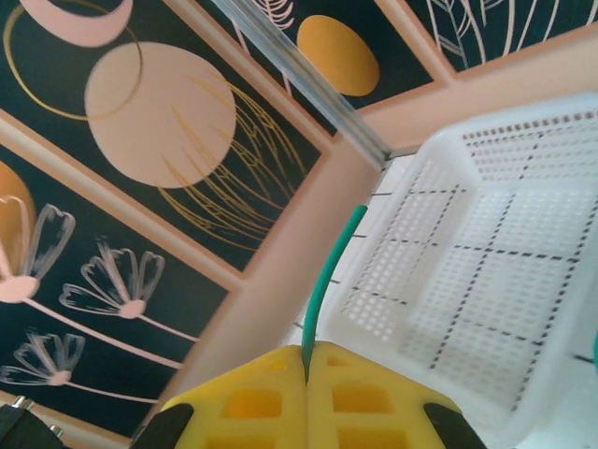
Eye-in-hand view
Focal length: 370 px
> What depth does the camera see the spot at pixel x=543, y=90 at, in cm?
50.6
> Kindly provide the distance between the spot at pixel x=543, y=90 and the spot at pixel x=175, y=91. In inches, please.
22.8
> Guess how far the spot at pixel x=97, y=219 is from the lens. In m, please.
0.606
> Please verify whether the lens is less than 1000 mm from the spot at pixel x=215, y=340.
yes
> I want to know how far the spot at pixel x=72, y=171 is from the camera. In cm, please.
58.5
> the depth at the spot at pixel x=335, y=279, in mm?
683
